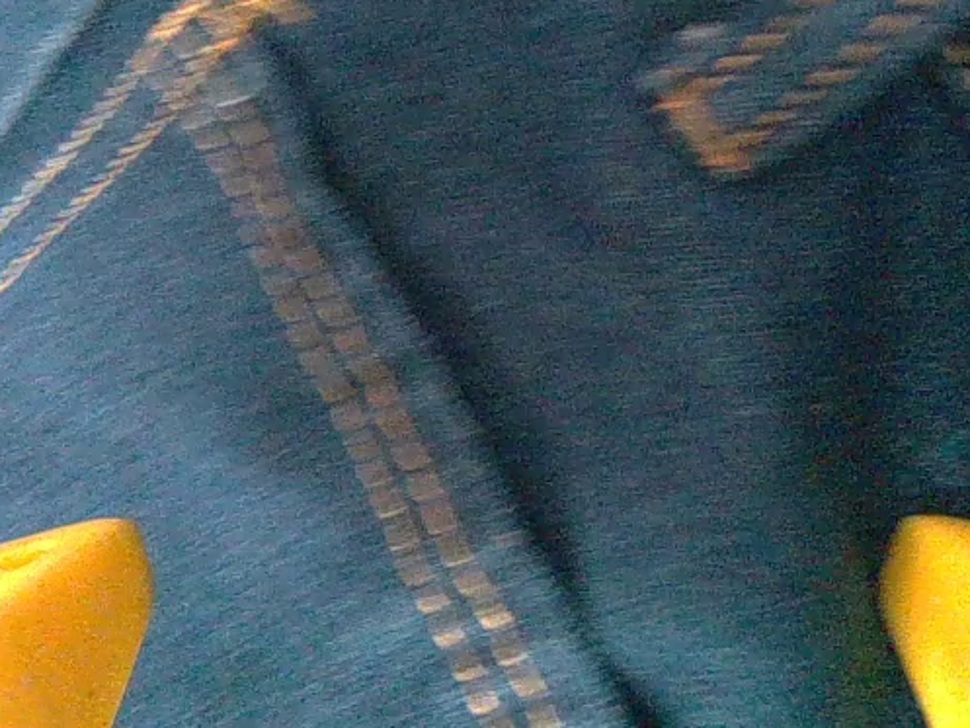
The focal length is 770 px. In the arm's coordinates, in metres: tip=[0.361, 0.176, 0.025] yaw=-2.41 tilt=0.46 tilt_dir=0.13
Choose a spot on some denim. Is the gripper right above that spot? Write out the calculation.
Denim: pixel (687, 381)
Spot straight below the gripper: (557, 514)
Error right in the picture ≈ 0.017 m
Error up in the picture ≈ 0.020 m
Picture right, in the arm's axes = (cos(yaw), sin(yaw)) = (cos(-2.41), sin(-2.41)) = (-0.744, -0.668)
Picture up, in the arm's axes = (-sin(yaw), cos(yaw)) = (0.668, -0.744)
Move = error right * picture right + error up * picture up = 0.017 * (-0.744, -0.668) + 0.020 * (0.668, -0.744) = (0.001, -0.026) m
Target = tip + move = (0.361, 0.176) + (0.001, -0.026) = (0.362, 0.150) m
Length of the move = sqrt(0.001^2 + (-0.026)^2) = 0.026 m
Lined up (within 0.02 m)? 0.026 >= 0.02, so no
